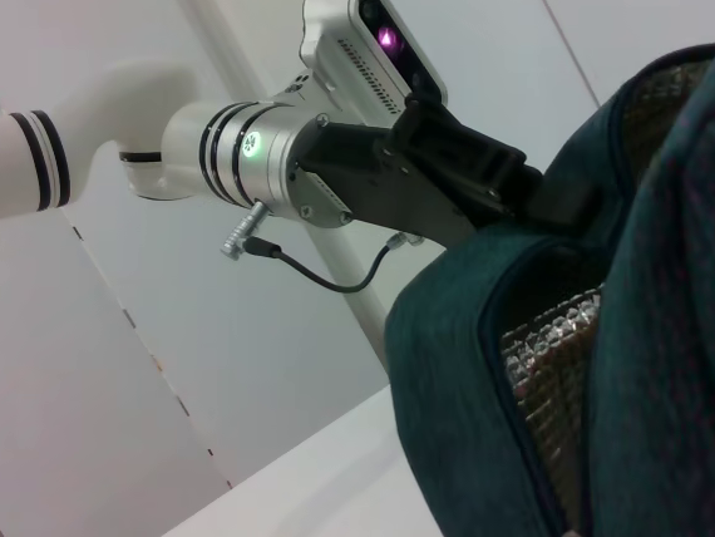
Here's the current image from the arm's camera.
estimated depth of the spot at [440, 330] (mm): 217
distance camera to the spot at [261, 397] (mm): 1177
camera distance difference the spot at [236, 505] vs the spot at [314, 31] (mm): 192
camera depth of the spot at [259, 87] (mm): 1247
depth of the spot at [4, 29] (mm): 1221
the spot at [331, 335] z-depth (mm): 1220
